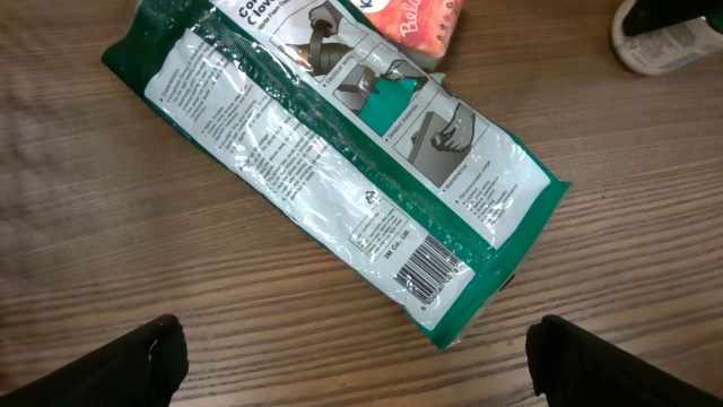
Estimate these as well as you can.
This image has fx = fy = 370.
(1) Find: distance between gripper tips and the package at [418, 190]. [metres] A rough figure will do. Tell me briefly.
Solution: Measured from the fingertips, the package at [418, 190] is 0.14m away.
